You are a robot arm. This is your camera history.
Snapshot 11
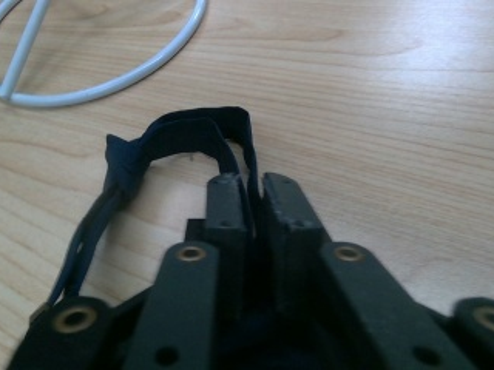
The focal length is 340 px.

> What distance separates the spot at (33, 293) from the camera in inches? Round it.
4 inches
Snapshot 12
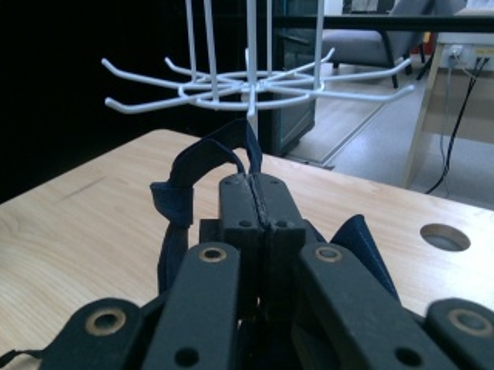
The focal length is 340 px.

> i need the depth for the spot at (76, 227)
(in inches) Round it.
17 inches
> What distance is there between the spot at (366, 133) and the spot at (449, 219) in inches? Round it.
74 inches
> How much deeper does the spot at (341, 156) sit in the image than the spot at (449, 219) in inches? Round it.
60 inches
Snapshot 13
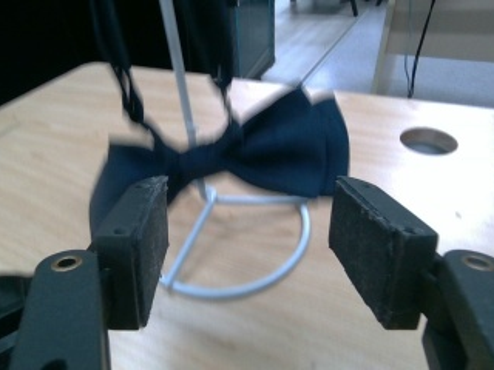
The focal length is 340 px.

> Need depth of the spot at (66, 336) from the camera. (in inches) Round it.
2 inches
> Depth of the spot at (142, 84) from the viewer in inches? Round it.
19 inches
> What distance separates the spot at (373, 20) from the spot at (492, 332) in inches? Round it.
121 inches
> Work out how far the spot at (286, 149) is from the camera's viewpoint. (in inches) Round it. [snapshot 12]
75 inches
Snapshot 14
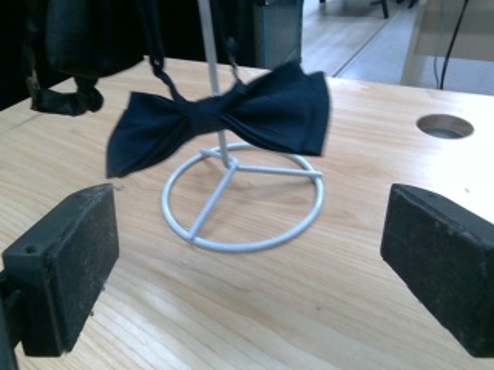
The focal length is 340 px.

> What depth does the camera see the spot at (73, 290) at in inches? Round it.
3 inches
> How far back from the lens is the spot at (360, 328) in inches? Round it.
8 inches
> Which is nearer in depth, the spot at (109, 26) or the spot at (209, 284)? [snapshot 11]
the spot at (209, 284)
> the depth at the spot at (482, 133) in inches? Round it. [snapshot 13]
13 inches
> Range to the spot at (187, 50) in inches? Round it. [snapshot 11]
6 inches
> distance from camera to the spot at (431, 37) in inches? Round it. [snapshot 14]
50 inches
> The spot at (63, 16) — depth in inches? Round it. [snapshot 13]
45 inches
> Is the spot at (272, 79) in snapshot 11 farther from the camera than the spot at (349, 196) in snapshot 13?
yes
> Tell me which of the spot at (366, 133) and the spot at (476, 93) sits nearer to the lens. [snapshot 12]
the spot at (476, 93)
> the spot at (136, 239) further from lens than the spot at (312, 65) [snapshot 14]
no
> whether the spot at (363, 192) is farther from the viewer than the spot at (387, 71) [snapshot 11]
no
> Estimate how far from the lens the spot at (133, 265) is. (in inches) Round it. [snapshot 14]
9 inches
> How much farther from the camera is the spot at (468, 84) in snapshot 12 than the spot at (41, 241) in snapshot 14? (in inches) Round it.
47 inches
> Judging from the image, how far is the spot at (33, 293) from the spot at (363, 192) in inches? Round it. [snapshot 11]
5 inches
